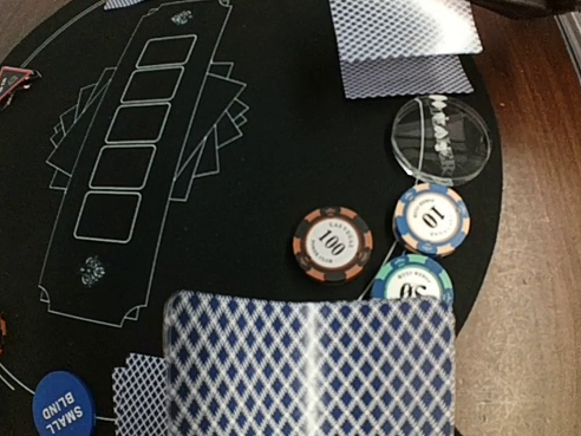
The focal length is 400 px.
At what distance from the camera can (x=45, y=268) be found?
0.747ft

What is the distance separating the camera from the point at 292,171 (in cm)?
22.8

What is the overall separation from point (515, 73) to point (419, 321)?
0.251 metres

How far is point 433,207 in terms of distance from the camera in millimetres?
197

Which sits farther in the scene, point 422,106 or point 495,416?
point 422,106

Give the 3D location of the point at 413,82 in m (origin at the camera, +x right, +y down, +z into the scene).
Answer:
(0.079, -0.089, 0.239)

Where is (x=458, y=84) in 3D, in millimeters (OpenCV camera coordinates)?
(109, -89, 235)

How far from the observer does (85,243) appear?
230 mm

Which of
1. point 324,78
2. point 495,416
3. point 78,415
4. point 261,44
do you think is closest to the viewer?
point 495,416

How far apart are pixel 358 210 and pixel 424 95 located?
3.61 inches

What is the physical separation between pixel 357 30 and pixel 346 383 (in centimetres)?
19.1

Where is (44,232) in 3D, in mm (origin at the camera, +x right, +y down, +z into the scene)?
(-170, 9, 239)

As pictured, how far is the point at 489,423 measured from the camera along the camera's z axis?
0.162 m

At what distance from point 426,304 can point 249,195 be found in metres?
0.166

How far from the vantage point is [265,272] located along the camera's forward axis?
0.677ft

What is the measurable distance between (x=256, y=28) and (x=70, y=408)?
0.288 metres

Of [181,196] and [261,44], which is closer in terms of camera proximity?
[181,196]

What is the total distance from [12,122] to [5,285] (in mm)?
154

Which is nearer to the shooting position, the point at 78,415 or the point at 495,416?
the point at 495,416

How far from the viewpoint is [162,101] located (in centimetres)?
26.6

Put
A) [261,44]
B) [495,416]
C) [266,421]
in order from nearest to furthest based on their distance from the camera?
[266,421] < [495,416] < [261,44]

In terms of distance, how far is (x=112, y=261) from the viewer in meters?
0.222

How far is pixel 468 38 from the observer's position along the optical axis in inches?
7.75
